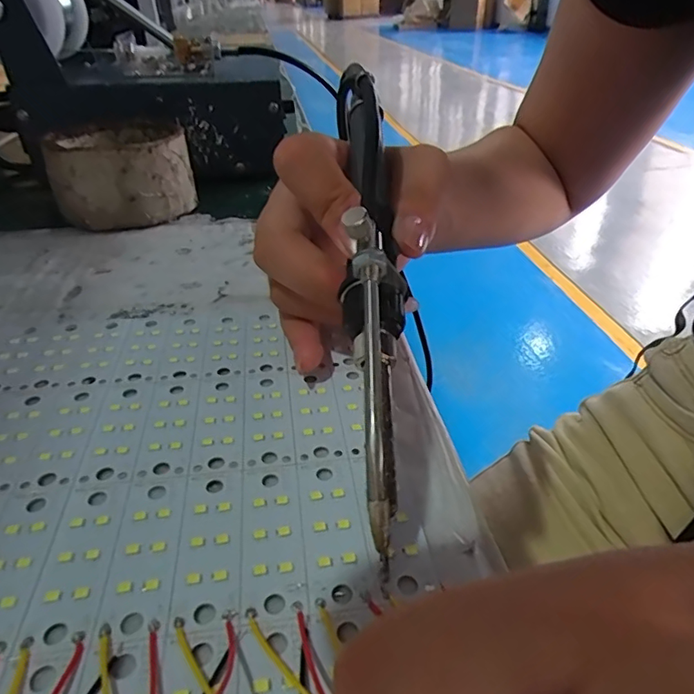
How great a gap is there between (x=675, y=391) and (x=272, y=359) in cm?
26.0

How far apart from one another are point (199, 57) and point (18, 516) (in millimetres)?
371

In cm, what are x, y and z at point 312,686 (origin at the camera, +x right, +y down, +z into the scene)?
(-0.7, 7.1, 10.5)

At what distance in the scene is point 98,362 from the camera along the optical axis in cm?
19.2

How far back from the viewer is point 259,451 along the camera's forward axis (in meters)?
0.159

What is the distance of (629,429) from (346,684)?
0.317 meters

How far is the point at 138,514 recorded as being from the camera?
13.9 centimetres

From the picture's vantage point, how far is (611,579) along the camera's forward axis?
0.071 metres

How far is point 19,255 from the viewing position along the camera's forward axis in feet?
0.892

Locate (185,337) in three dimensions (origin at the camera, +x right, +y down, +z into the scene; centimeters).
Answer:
(-6.7, -0.4, 21.0)

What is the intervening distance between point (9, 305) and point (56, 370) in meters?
0.070

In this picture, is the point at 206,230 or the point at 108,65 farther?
the point at 108,65

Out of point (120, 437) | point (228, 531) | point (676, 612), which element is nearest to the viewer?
point (676, 612)

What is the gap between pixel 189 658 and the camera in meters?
0.109

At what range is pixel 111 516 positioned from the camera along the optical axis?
0.453 ft

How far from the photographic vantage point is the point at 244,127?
369 millimetres

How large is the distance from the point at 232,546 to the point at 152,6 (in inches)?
84.87

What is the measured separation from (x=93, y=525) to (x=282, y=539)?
0.168ft

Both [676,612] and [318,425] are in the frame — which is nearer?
[676,612]

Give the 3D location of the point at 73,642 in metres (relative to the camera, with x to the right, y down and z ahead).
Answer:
(-0.060, 0.065, 0.111)

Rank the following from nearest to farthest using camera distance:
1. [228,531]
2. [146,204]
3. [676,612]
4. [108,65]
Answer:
[676,612] < [228,531] < [146,204] < [108,65]

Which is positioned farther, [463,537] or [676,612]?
[463,537]

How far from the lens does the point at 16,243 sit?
28.8cm
